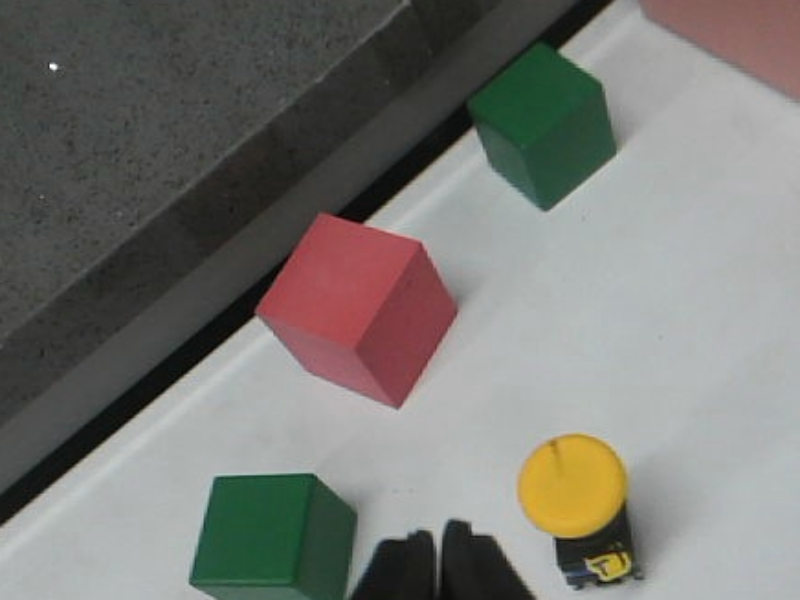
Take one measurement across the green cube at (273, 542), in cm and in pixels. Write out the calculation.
Physical size ≈ 6.4 cm
Edges: (202, 532), (349, 554)
Apparent size = √((349 - 202)² + (554 - 532)²) = 149 px
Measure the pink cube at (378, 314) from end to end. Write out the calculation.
Physical size ≈ 8.0 cm
Edges: (289, 261), (434, 348)
Apparent size = √((434 - 289)² + (348 - 261)²) = 169 px
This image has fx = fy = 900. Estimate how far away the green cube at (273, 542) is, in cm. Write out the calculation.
Distance from the camera = focal length · physical size / apparent size = 900 · 6.4 / 149 = 38.7 cm
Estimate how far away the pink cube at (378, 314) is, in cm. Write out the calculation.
Distance from the camera = focal length · physical size / apparent size = 900 · 8.0 / 169 = 42.6 cm
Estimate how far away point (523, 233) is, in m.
0.460
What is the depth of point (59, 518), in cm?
47.0
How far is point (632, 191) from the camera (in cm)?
45.0
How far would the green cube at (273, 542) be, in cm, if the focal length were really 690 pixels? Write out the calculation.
Distance from the camera = focal length · physical size / apparent size = 690 · 6.4 / 149 = 29.6 cm
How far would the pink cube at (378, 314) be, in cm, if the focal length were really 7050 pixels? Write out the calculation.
Distance from the camera = focal length · physical size / apparent size = 7050 · 8.0 / 169 = 333.7 cm
